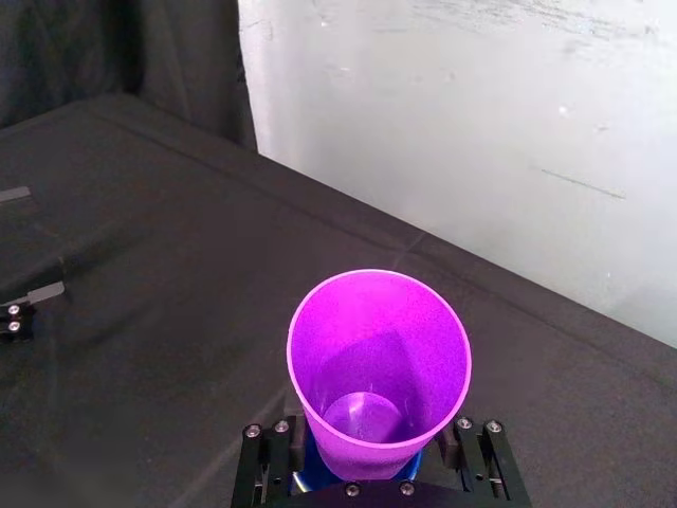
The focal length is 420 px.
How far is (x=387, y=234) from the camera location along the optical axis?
16.76 inches

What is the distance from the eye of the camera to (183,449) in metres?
0.281

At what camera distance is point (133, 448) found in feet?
0.925

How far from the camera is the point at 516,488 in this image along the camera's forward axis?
0.133m

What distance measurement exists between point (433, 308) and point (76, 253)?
39.5cm

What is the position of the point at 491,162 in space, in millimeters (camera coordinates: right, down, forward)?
(224, -148, 624)

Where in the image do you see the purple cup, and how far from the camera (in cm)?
(379,372), 19.4 cm

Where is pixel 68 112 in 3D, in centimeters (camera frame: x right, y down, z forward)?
(-41.7, -22.5, 62.7)

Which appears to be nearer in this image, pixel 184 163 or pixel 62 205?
pixel 62 205

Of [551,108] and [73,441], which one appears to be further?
[551,108]

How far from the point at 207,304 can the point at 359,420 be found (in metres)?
0.213

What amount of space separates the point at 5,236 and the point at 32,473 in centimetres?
27.5

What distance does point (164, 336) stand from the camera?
345mm

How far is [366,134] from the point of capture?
755 millimetres

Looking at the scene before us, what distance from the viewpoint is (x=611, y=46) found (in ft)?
1.481

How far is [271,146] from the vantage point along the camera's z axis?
963 mm

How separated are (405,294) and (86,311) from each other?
1.055 ft

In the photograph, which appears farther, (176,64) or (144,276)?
(176,64)
